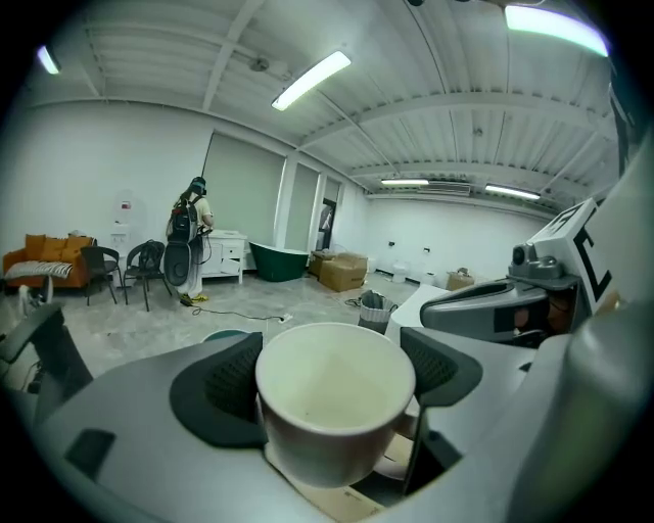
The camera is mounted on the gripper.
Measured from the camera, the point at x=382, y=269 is four hundred ninety-six centimetres away.
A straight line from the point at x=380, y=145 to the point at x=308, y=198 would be one hundred ninety-seven centimetres long.
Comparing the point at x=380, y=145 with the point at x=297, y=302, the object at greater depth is the point at x=380, y=145.
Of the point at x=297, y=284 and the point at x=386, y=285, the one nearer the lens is the point at x=297, y=284.
